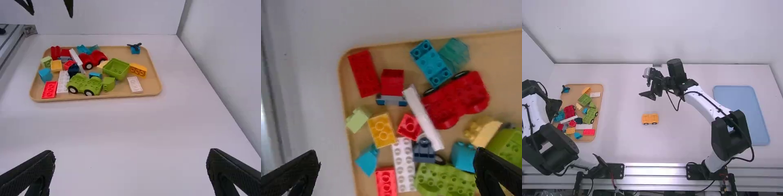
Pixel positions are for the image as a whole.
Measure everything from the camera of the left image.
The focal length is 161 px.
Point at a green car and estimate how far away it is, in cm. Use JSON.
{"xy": [85, 85], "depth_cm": 45.1}
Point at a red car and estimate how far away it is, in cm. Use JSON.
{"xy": [92, 59], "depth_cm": 53.0}
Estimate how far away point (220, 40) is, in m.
0.516
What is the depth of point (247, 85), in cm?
42.6
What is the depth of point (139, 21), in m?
0.698
